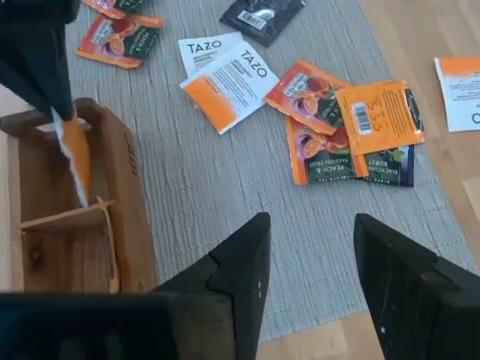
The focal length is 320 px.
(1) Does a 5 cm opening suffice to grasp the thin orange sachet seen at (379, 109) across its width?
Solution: no
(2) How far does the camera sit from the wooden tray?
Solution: about 26.5 cm
